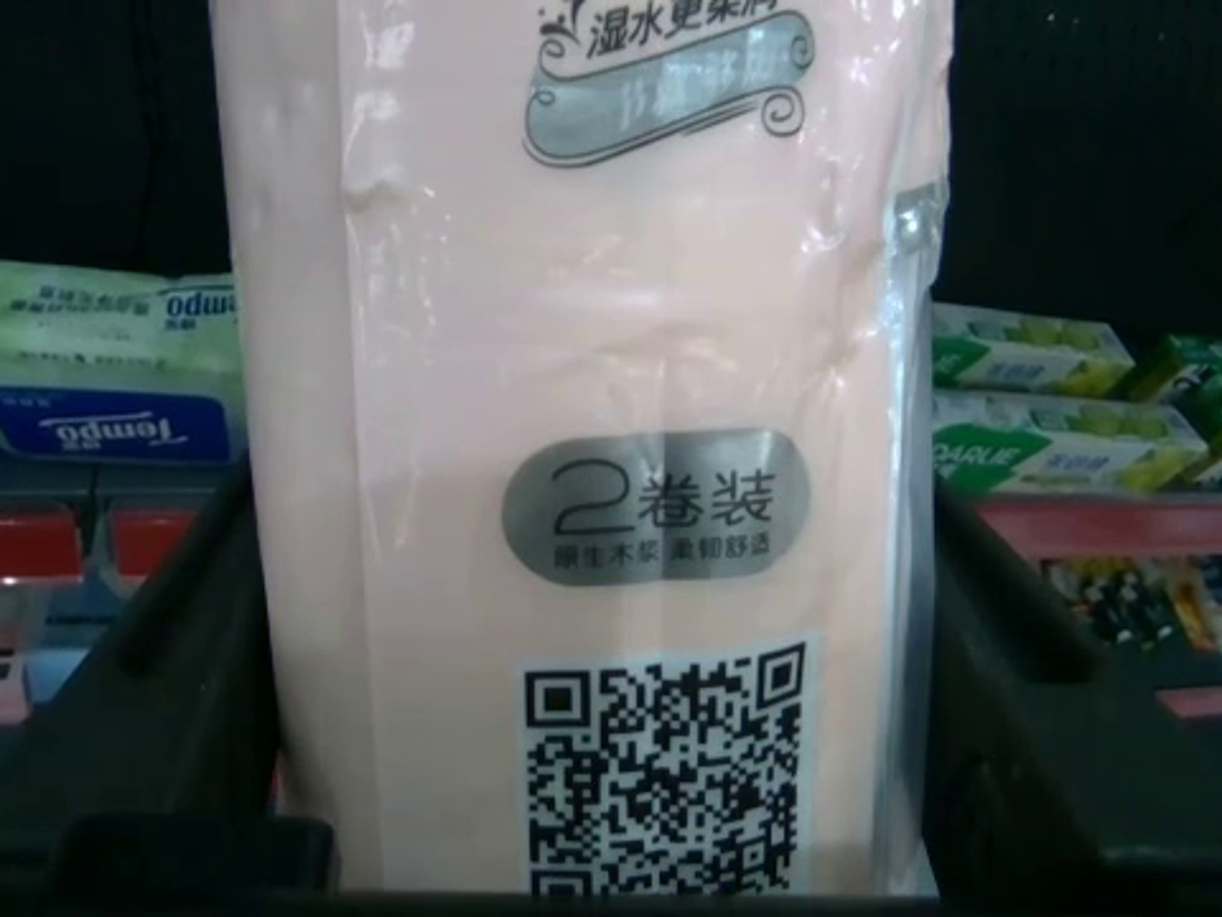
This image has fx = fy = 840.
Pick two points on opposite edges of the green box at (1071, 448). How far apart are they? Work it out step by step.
Actual span ≈ 6.0 cm
Opposite edges: (1071, 401), (1071, 492)
Span in pixels = 492 − 401 = 91 px
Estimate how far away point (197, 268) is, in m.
0.503
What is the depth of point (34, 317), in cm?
32.9
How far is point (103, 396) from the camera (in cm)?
34.9
